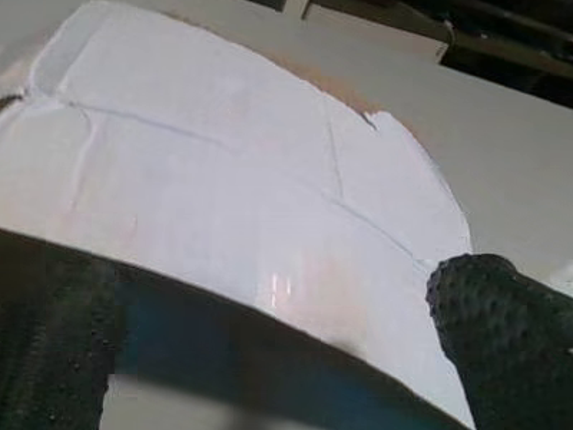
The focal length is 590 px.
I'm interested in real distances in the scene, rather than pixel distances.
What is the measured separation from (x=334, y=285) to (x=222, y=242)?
0.032 m

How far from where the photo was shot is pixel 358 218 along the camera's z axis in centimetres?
17.1

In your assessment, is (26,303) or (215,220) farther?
(215,220)

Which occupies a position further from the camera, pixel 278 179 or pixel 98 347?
pixel 278 179

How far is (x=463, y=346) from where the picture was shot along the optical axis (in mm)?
95

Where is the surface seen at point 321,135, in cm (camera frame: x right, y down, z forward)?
(1.1, -2.6, 19.2)

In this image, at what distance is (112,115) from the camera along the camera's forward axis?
0.144m

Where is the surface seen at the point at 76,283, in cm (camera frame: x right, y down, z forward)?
(-3.1, 1.0, 8.4)

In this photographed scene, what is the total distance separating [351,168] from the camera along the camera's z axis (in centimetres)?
18.9

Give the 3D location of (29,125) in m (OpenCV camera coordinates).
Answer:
(-0.059, -0.021, 0.130)

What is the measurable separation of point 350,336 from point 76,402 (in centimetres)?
7.7

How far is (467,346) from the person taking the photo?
0.307 ft

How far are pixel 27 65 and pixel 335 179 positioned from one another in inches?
3.64

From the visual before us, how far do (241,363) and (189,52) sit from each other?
0.328ft

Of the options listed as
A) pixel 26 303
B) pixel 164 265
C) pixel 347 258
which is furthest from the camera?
pixel 347 258

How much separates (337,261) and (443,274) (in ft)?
0.154

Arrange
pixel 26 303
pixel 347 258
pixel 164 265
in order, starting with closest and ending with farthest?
1. pixel 26 303
2. pixel 164 265
3. pixel 347 258

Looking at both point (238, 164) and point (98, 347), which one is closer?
point (98, 347)

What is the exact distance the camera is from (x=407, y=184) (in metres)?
0.208

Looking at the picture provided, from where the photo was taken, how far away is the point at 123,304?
9.6 cm

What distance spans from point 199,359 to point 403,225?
7.5 cm

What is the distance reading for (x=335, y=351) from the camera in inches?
5.33

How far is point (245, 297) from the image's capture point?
0.121m
